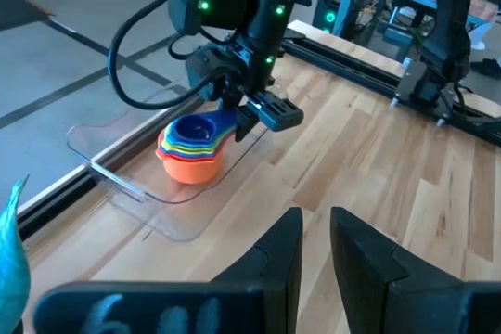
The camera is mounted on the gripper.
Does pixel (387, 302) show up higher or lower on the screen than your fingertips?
lower
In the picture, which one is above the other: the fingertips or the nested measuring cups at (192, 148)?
the nested measuring cups at (192, 148)
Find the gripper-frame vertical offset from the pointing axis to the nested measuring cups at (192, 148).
down 5.0 centimetres
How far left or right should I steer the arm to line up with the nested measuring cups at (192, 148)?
left 13.8 centimetres
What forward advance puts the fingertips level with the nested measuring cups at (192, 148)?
27.3 centimetres
